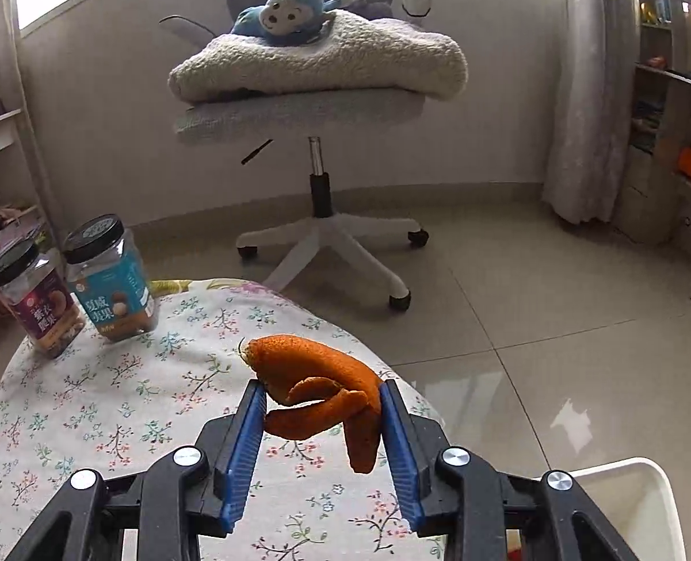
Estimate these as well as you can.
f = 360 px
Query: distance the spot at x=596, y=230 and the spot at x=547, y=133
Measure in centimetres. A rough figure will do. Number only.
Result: 44
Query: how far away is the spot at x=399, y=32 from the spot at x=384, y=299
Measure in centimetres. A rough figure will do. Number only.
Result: 62
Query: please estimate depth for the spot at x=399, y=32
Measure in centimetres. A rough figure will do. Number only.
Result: 54
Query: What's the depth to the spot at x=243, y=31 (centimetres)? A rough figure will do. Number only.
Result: 58
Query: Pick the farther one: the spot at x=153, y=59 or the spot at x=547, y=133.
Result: spot at x=547, y=133
